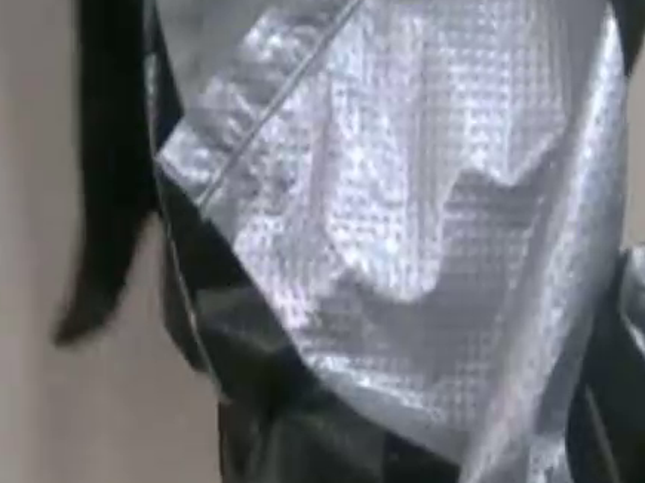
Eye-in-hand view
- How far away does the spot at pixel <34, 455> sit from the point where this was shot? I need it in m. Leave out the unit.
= 0.336
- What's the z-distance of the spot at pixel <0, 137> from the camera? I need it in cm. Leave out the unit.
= 27.2
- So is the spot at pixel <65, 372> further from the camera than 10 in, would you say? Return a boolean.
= True
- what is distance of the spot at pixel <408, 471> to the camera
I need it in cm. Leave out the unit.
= 11.8
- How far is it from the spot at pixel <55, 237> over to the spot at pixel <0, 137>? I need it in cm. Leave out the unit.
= 3.9
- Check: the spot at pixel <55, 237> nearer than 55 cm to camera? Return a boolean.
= True
